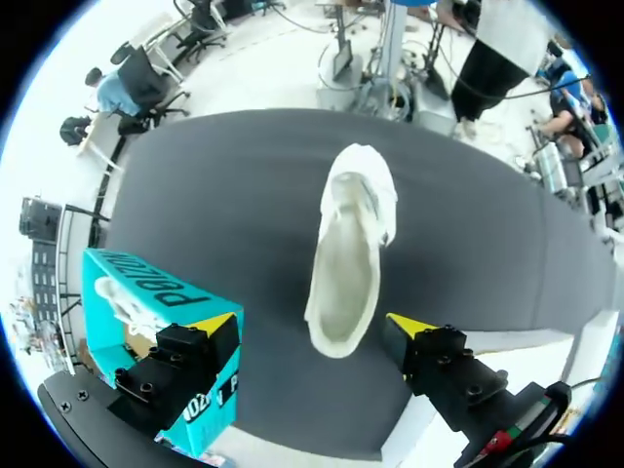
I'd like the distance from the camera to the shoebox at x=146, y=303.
About 18.5 cm.
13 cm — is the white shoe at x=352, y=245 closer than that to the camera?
No.
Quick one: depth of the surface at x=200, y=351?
About 6.4 cm.
